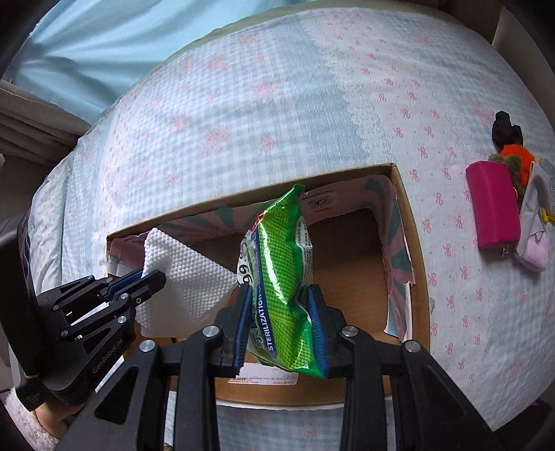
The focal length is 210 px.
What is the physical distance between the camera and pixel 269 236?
11.1cm

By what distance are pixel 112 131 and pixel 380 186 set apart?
0.673 metres

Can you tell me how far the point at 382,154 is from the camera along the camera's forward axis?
0.712 feet

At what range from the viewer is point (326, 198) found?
168mm

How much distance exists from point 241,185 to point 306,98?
154 mm

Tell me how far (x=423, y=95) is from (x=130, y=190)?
532 millimetres

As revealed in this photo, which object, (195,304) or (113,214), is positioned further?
(113,214)

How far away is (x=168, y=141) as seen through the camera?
12.67 inches

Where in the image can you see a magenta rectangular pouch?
(493, 208)

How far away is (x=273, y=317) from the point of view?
3.65 inches

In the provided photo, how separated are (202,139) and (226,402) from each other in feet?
1.124

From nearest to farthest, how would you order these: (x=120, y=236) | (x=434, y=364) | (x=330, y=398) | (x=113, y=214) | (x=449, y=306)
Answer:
(x=434, y=364) < (x=330, y=398) < (x=449, y=306) < (x=120, y=236) < (x=113, y=214)

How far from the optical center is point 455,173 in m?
0.185

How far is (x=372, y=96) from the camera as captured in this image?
22.3 centimetres

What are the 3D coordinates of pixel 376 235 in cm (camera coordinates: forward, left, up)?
(20.5, -10.2, 0.2)

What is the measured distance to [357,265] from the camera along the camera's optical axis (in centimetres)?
20.9

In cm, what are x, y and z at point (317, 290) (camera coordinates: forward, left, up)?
(10.4, -2.0, -2.7)

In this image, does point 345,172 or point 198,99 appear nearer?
point 345,172
